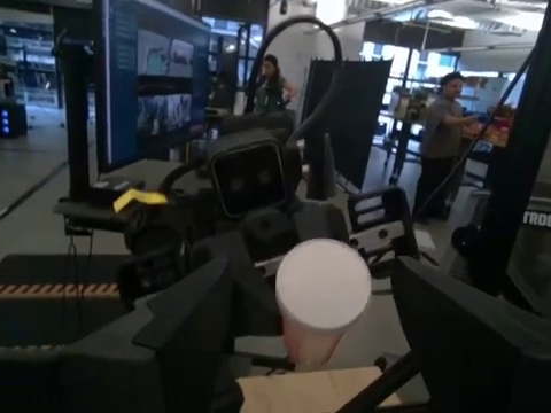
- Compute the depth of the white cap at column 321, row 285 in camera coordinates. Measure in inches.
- 3.6 in
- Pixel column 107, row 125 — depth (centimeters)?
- 82.4 cm
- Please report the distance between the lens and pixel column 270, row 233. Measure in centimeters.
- 21.1 cm
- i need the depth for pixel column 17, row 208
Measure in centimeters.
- 306.7 cm
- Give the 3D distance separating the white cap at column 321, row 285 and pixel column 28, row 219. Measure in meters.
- 3.393 m
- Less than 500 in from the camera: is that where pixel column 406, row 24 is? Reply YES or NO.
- YES
